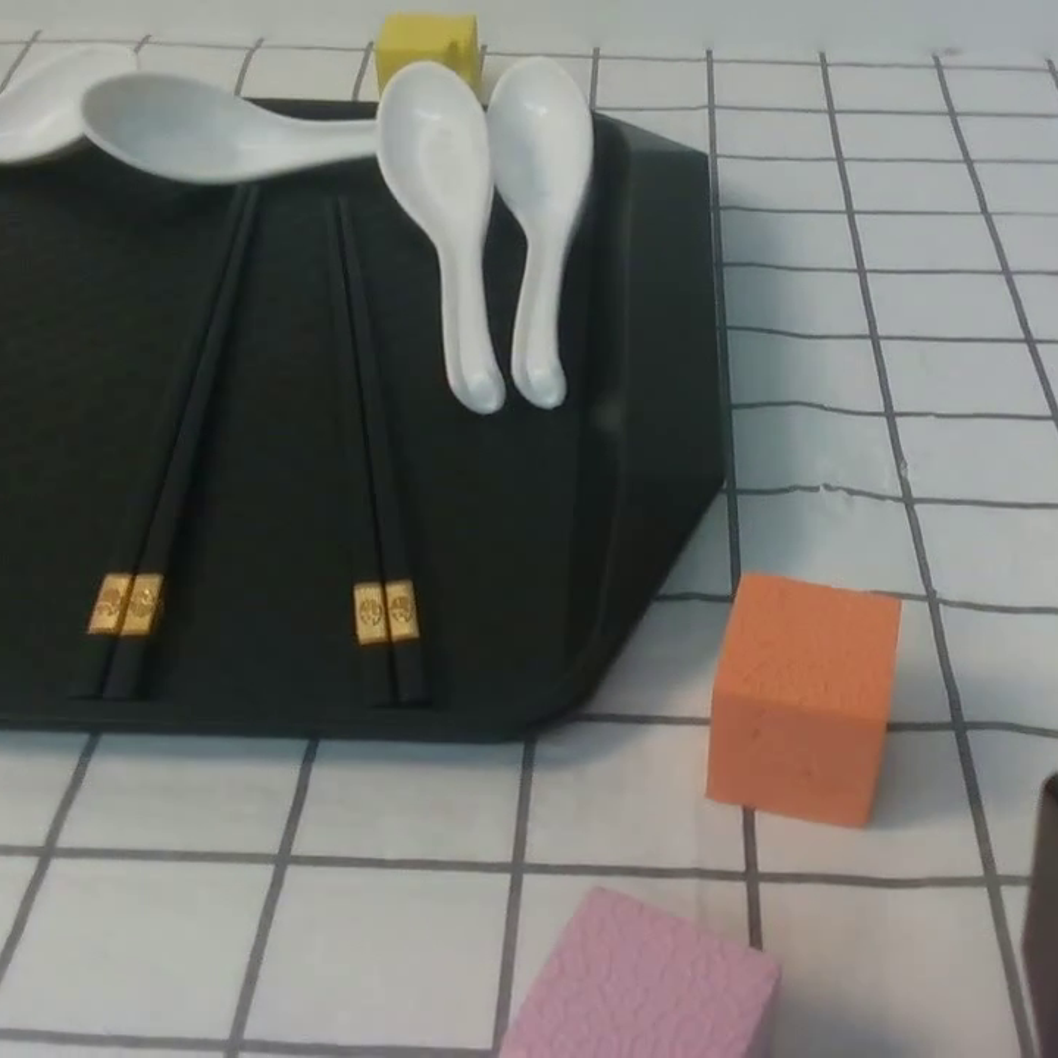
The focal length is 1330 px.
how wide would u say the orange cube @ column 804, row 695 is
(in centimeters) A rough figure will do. around 3 cm
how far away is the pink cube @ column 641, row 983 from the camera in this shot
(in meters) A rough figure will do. around 0.21 m
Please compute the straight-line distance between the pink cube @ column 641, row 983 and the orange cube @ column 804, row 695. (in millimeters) around 64 mm
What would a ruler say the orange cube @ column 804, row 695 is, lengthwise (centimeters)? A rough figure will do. around 5 cm
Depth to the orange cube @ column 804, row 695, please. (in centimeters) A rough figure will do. around 25 cm
